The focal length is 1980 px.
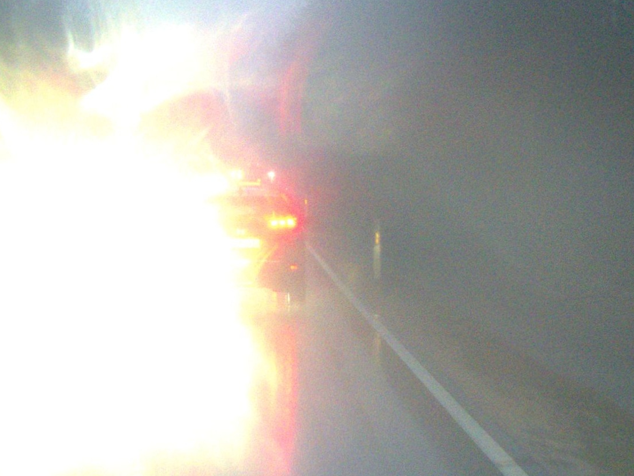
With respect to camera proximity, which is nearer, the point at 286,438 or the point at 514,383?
the point at 514,383

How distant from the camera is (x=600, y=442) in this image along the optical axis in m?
12.2

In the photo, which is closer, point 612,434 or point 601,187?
point 612,434

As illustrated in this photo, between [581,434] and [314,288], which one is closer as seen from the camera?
[581,434]

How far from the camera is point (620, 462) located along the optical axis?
1163 centimetres

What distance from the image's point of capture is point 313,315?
25022mm

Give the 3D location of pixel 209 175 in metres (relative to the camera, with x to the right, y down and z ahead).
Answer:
(-1.36, -0.78, 25.01)

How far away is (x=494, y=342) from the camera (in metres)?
21.4

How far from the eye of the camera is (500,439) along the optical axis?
12516mm

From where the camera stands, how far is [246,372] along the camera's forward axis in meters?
25.0

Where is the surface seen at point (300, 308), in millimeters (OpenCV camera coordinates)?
(-209, 880, 25050)

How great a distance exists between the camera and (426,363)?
58.5ft

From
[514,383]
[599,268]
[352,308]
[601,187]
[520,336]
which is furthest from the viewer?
[601,187]

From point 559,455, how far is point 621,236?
30.8 metres

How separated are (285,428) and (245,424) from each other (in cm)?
51

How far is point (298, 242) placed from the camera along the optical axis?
2508 cm

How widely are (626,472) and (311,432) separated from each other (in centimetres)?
1401

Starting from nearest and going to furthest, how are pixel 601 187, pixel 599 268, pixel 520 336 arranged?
pixel 520 336
pixel 599 268
pixel 601 187

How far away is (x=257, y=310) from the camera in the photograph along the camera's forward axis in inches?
983

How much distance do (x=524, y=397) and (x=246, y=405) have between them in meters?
10.6

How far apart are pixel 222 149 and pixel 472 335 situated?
494cm

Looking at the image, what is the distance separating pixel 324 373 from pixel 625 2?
15.7 metres

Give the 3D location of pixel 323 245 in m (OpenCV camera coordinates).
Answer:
(0.08, 0.09, 25.06)
